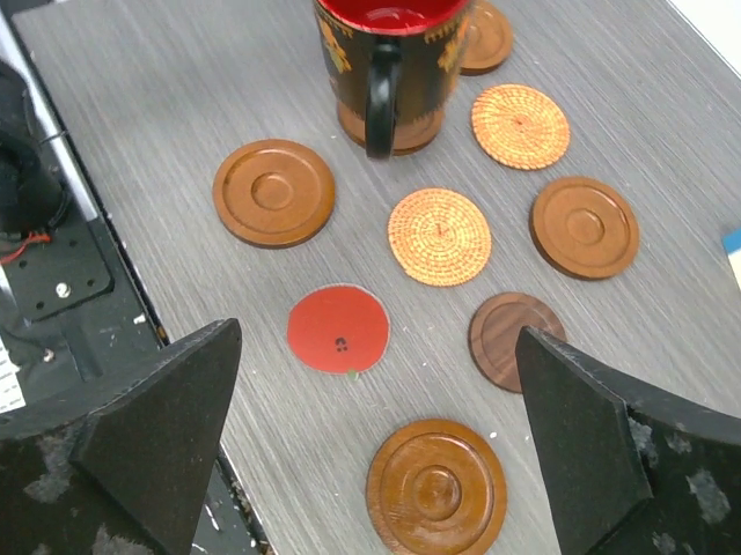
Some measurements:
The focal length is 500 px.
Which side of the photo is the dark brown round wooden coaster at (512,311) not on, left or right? left
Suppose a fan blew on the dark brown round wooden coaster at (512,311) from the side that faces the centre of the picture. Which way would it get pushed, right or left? right
